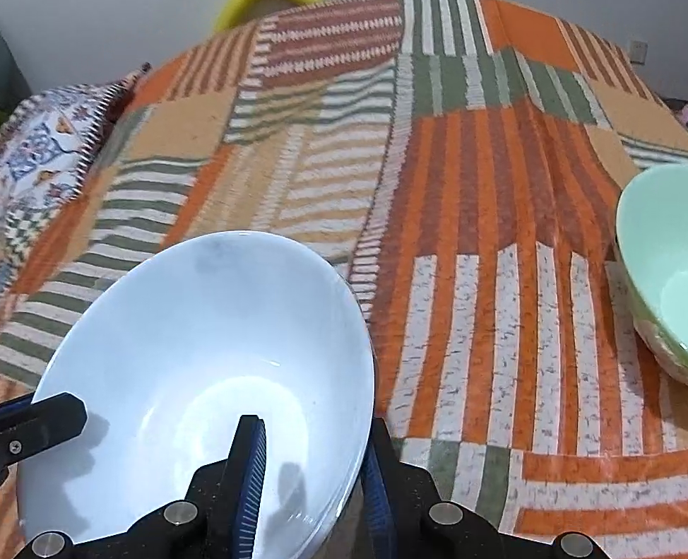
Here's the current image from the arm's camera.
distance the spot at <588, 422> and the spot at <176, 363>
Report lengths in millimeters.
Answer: 187 mm
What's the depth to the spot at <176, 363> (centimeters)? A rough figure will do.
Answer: 17 cm
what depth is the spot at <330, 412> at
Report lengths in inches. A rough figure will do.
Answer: 5 in
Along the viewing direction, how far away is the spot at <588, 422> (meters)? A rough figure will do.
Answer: 0.17 m
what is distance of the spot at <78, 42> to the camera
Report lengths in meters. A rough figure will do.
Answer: 1.10 m
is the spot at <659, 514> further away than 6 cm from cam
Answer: Yes
